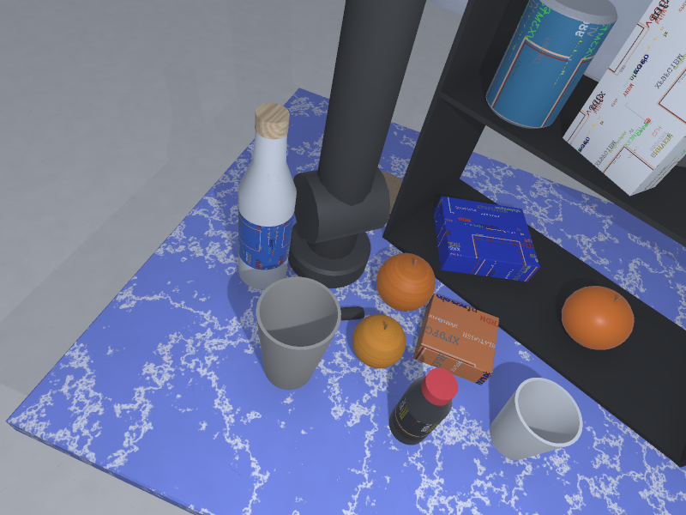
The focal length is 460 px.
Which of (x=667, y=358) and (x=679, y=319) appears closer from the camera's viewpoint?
(x=667, y=358)

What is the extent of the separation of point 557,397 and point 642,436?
15.7cm

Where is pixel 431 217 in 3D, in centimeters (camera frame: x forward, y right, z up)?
(68.5, 13.3, 6.0)

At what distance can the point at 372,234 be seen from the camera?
0.65 metres

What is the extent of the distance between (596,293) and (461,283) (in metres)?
0.16

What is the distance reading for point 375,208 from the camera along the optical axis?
0.51 meters

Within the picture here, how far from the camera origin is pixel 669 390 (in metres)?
0.57

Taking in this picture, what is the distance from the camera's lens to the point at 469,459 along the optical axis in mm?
475

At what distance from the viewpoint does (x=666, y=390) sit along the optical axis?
56.5cm

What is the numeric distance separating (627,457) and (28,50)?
2549 mm

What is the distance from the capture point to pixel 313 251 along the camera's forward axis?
1.858ft

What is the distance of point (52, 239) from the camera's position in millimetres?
1432

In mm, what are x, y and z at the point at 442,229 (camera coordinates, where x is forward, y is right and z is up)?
(637, 139, 39)

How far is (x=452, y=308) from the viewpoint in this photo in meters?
0.55

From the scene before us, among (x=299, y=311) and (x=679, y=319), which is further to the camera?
(x=679, y=319)

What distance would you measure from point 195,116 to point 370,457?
1.80 m

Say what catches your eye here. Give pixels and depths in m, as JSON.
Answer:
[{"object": "box", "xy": [484, 239], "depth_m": 0.623}, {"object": "can", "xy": [548, 58], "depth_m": 0.398}, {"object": "cup", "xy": [541, 417], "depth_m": 0.482}]

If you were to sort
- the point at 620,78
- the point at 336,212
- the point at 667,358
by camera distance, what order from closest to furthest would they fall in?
1. the point at 620,78
2. the point at 336,212
3. the point at 667,358
